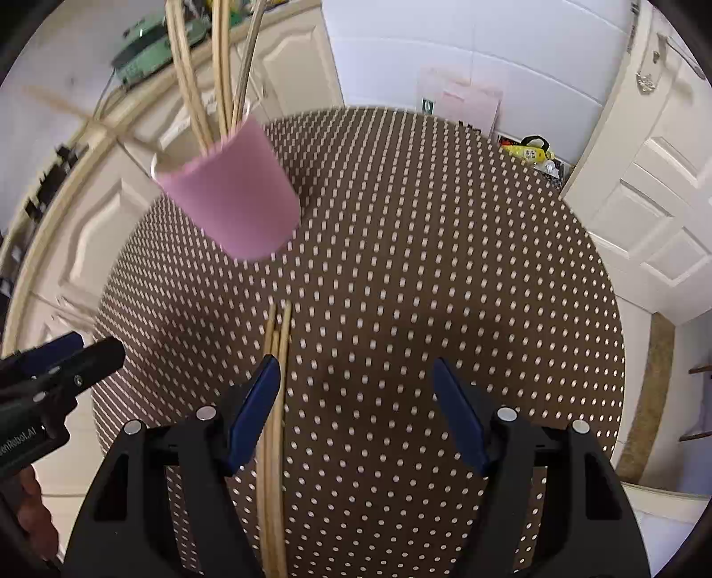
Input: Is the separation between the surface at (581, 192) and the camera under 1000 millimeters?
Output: Yes.
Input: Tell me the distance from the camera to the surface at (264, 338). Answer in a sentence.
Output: I'd say 182 millimeters.
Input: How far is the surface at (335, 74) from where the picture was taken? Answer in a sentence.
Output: I'd say 819 millimeters.
